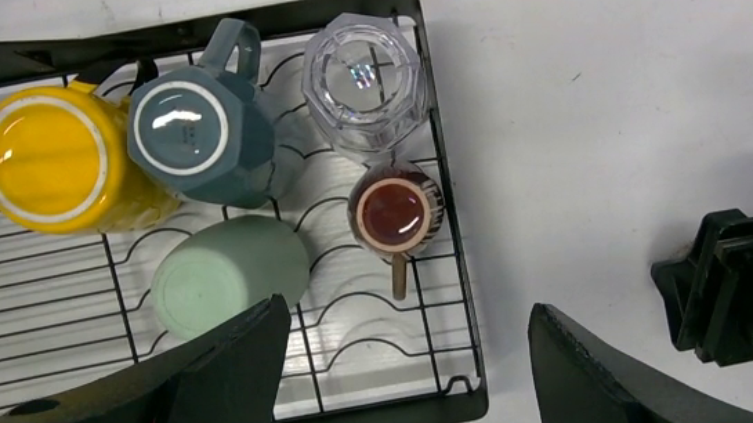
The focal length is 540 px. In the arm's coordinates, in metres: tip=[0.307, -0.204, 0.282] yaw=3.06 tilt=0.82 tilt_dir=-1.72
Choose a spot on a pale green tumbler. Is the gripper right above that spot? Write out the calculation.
Pale green tumbler: pixel (245, 259)
Where the gripper would land: (400, 257)
Error right in the picture ≈ -0.085 m
Error up in the picture ≈ 0.002 m
Picture right, in the arm's axes = (cos(yaw), sin(yaw)) = (cos(3.06), sin(3.06)) = (-0.997, 0.082)
Picture up, in the arm's axes = (-sin(yaw), cos(yaw)) = (-0.082, -0.997)
Move = error right · picture right + error up · picture up = -0.085 · (-0.997, 0.082) + 0.002 · (-0.082, -0.997) = (0.085, -0.009) m
Target = tip + move = (0.307, -0.204) + (0.085, -0.009) = (0.392, -0.213) m
Distance to move = √(0.085² + (-0.009)²) = 0.085 m
Lined up (within 0.02 m)? 0.085 ≥ 0.02, so no
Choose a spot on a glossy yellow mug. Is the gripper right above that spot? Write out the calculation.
Glossy yellow mug: pixel (64, 176)
Where the gripper would land: (400, 257)
Error right in the picture ≈ -0.186 m
Error up in the picture ≈ 0.047 m
Picture right, in the arm's axes = (cos(yaw), sin(yaw)) = (cos(3.06), sin(3.06)) = (-0.997, 0.082)
Picture up, in the arm's axes = (-sin(yaw), cos(yaw)) = (-0.082, -0.997)
Move = error right · picture right + error up · picture up = -0.186 · (-0.997, 0.082) + 0.047 · (-0.082, -0.997) = (0.182, -0.062) m
Target = tip + move = (0.307, -0.204) + (0.182, -0.062) = (0.489, -0.266) m
Distance to move = √(0.182² + (-0.062)²) = 0.192 m
Lined up (within 0.02 m)? 0.192 ≥ 0.02, so no
